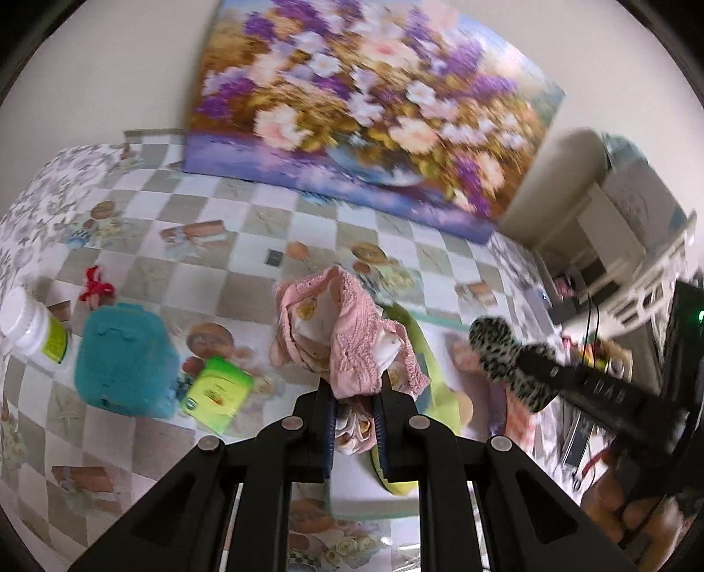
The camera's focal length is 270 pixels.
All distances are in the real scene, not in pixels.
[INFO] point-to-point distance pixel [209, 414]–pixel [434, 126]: 0.476 m
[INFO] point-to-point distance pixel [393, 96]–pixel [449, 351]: 0.377 m
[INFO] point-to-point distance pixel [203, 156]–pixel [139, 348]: 0.340 m
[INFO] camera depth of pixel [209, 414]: 0.198 m
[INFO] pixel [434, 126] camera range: 0.344 m
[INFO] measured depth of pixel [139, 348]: 0.147 m
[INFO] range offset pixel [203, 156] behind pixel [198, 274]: 0.057 m
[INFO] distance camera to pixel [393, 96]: 0.309 m
